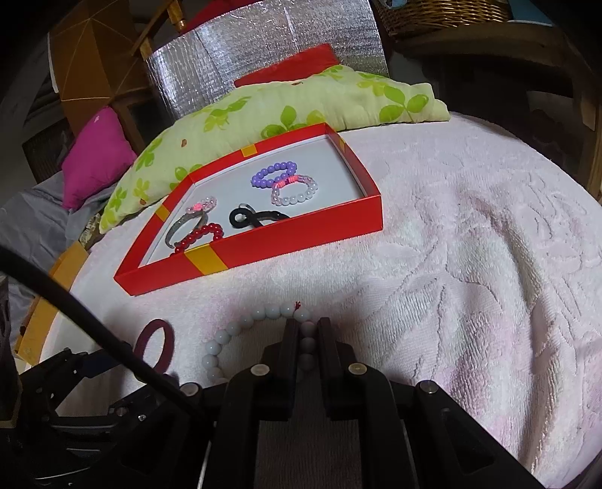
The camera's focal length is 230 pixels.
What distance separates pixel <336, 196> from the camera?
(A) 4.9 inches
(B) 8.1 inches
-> B
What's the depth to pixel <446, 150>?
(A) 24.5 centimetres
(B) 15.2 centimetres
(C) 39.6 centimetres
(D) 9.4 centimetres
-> A
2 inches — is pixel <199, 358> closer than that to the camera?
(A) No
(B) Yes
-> A
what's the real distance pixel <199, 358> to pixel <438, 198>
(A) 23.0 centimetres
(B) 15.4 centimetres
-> A
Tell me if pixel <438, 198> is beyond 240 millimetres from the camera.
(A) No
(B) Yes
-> A
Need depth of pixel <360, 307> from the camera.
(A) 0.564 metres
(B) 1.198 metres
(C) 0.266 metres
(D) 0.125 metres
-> D
